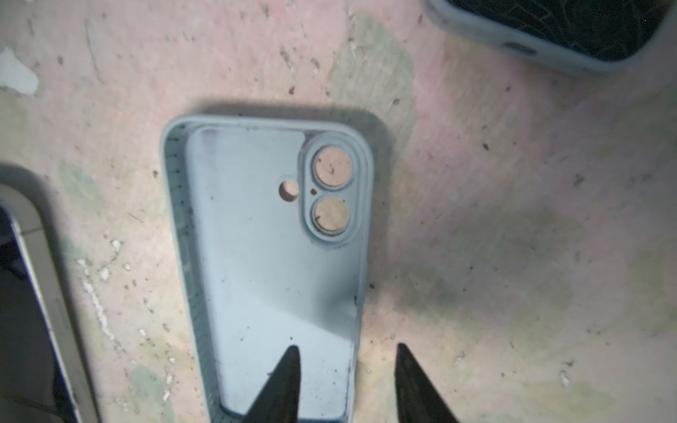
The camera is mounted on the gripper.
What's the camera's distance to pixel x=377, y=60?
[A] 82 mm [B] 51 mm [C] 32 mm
A
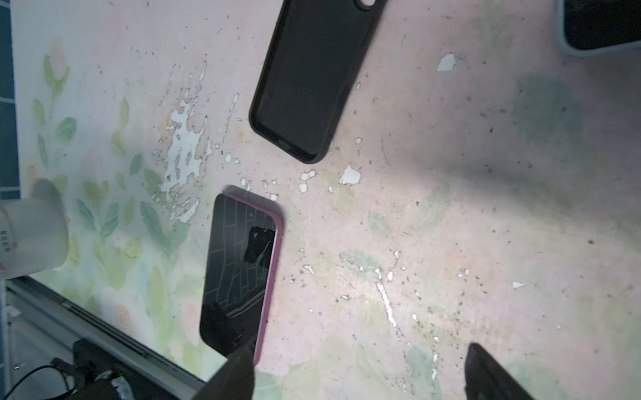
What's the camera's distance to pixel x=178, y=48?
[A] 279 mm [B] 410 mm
A
